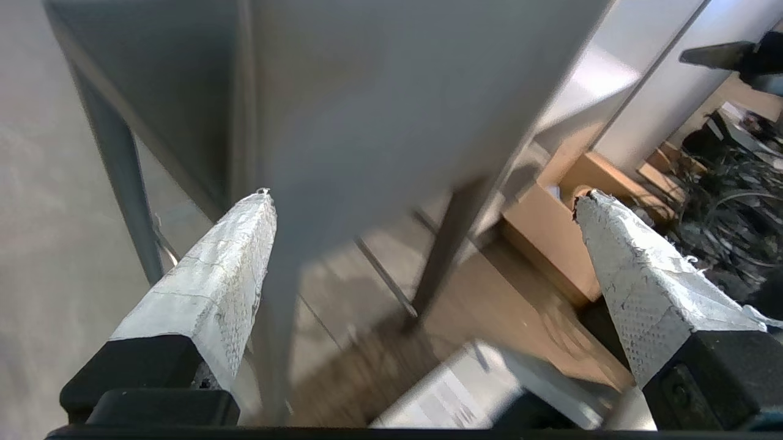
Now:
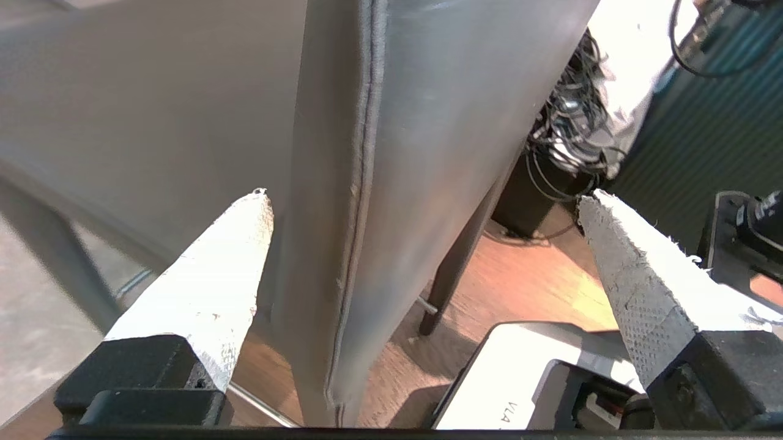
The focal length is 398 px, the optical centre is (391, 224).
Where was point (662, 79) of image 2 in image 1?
out of view
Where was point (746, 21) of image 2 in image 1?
out of view
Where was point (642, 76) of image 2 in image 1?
out of view
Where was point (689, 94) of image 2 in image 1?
out of view
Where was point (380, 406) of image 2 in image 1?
out of view
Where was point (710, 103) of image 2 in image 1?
out of view
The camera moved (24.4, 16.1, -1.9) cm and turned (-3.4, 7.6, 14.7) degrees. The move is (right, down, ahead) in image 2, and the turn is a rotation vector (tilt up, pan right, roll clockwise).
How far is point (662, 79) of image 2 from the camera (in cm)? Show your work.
Same point in image 1: out of view, so can't triangulate
Depth ≈ 79.1 cm
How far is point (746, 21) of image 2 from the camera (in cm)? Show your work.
Same point in image 1: out of view, so can't triangulate
Depth ≈ 67.7 cm
